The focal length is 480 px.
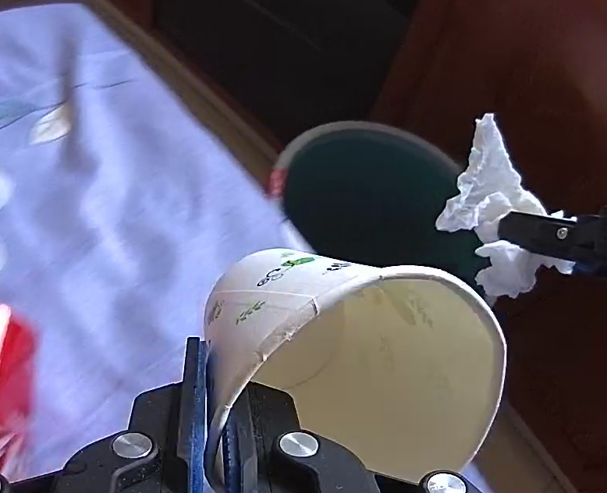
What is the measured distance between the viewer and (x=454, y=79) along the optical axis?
0.573m

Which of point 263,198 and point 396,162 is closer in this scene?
point 263,198

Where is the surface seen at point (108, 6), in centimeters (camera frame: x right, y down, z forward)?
(-51.4, -67.3, 113.2)

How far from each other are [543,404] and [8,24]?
0.894 m

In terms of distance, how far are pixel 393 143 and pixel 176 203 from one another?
0.882 feet

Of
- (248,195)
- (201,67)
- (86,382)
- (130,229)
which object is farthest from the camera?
(201,67)

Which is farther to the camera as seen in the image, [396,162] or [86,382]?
[396,162]

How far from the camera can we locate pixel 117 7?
1101 millimetres

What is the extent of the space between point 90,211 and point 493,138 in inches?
9.35

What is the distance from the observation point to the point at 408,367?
0.132 metres

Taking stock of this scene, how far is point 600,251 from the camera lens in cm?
16.0

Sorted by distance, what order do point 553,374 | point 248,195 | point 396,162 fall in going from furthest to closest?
point 553,374 > point 396,162 > point 248,195

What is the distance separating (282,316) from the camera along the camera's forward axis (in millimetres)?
92

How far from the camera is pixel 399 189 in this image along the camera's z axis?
0.519 meters

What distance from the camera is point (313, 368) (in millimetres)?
153

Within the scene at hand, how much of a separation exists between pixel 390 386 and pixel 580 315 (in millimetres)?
579

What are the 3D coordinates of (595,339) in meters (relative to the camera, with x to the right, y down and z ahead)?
(0.418, 0.129, 0.576)

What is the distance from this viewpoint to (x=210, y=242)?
291 mm

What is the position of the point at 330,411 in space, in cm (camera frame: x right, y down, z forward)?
(1.0, 5.1, 14.5)

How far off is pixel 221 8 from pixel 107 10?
1.695 ft

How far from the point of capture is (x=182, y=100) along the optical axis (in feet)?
3.326

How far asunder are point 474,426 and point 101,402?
0.183 meters

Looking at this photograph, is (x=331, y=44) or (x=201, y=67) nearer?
(x=331, y=44)
